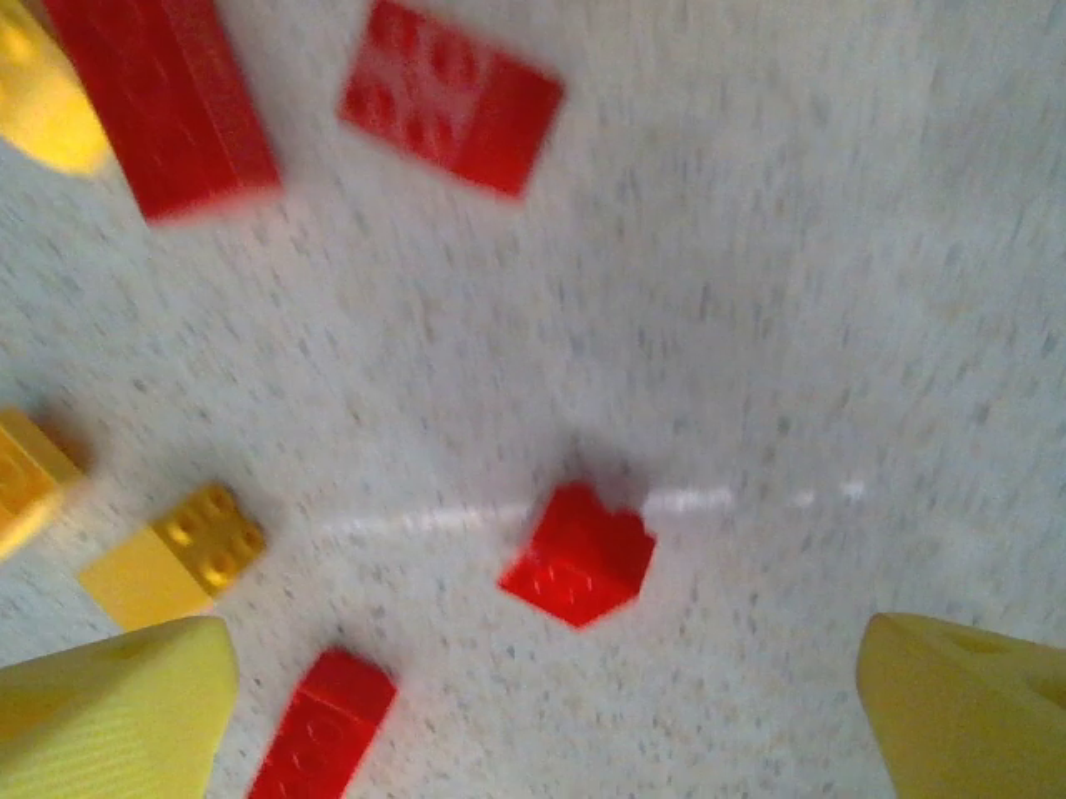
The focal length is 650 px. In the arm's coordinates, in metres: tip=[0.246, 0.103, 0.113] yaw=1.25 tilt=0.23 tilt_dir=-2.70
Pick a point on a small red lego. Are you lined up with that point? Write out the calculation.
Small red lego: pixel (580, 553)
Spot straight below the gripper: (599, 421)
Offset right in the image ≈ -0.003 m
Offset up in the image ≈ -0.026 m
Image right, in the arm's axes = (cos(yaw), sin(yaw)) = (cos(1.25), sin(1.25)) = (0.315, 0.949)
Image up, in the arm's axes = (-sin(yaw), cos(yaw)) = (-0.949, 0.315)
Move = offset right × image right + offset up × image up = -0.003 × (0.315, 0.949) + (-0.026) × (-0.949, 0.315) = (0.024, -0.011) m
Goal = tip + move = (0.246, 0.103) + (0.024, -0.011) = (0.270, 0.092) m
Distance to move = √(0.024² + (-0.011)²) = 0.026 m
Lined up (within 0.02 m)? 0.026 ≥ 0.02, so no
